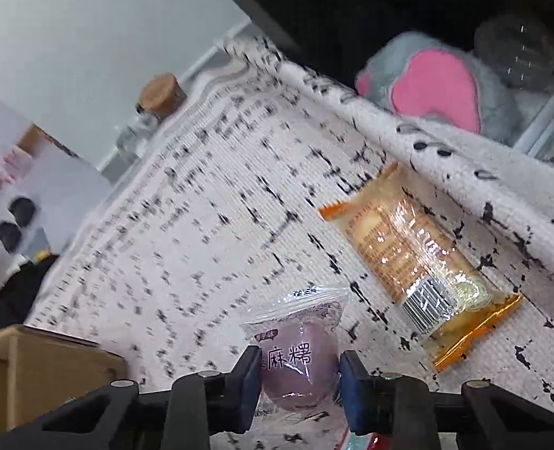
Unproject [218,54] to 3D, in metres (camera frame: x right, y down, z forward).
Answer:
(-0.202, -0.577, 1.261)

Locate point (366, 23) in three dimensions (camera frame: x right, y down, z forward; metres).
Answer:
(0.053, -0.127, 0.223)

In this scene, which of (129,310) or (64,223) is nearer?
(129,310)

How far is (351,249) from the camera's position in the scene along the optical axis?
0.710 feet

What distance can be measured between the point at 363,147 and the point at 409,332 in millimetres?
117

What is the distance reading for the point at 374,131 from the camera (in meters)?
0.187

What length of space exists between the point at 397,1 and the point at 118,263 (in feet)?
0.950

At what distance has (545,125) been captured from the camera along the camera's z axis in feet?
0.625

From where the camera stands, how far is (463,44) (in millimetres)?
242

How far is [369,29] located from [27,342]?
289 millimetres

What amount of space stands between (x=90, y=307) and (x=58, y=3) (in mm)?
1037

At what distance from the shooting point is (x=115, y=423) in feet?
0.225

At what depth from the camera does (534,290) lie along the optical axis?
5.80 inches

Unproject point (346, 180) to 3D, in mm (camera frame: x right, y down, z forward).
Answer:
(42, -27, 238)

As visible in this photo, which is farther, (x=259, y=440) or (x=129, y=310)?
(x=129, y=310)

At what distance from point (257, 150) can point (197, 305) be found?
0.117 m

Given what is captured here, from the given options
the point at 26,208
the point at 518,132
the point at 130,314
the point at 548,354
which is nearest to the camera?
the point at 548,354

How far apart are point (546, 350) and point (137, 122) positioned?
3.991ft

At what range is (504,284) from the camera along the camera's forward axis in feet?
0.532

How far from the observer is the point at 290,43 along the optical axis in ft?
0.765

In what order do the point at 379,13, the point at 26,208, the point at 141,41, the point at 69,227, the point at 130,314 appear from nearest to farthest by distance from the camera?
the point at 379,13, the point at 130,314, the point at 141,41, the point at 69,227, the point at 26,208

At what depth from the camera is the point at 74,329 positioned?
0.335m

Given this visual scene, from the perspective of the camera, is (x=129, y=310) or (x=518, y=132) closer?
(x=518, y=132)
